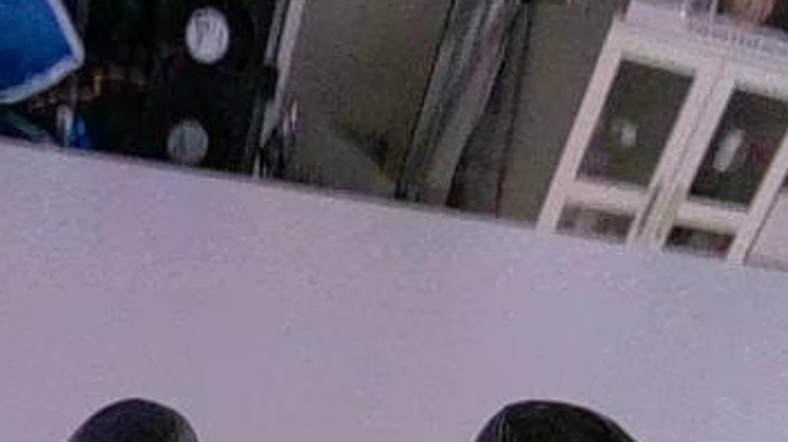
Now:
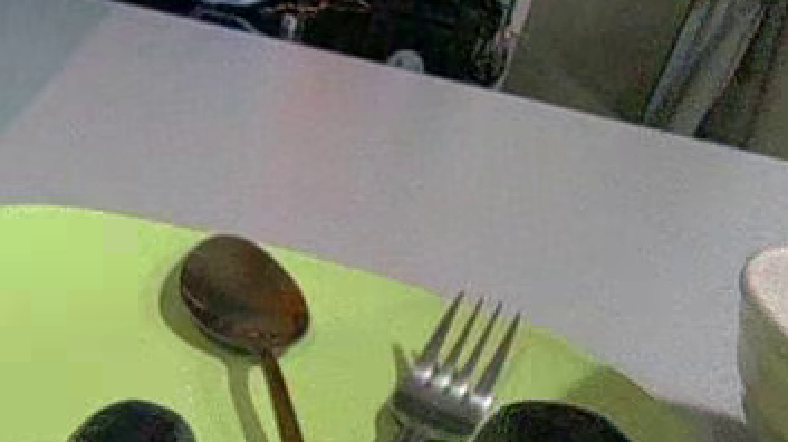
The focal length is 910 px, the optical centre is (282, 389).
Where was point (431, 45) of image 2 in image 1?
[213, 125]
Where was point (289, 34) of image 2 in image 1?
[65, 132]
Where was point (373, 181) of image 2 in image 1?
[198, 360]
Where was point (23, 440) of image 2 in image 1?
out of view
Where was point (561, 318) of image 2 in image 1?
out of view
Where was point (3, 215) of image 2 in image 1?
out of view
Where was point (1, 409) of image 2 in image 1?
out of view
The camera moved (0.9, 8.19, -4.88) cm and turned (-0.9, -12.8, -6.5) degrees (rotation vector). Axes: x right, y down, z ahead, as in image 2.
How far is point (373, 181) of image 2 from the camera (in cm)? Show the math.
Match in image 1: (198, 360)
Lens distortion: small
With the camera's turn undone = (198, 360) rotated by (0.9, 12.8, 6.5) degrees = (406, 348)
Shift in y = 348 − 181 = 167 px
Pixels from centre = 348 − 389 = -41 px
Depth = (focal length × move down − pixels from centre × move ahead) / shift = (910 × 8.19 − (-41) × (-4.88)) / 167 = (7452.9 − 200.08) / 167 = 7252.82 / 167 = 43.4 cm
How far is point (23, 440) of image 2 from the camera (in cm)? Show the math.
Match in image 1: out of view, so can't triangulate
Estimated depth ≈ 20.0 cm
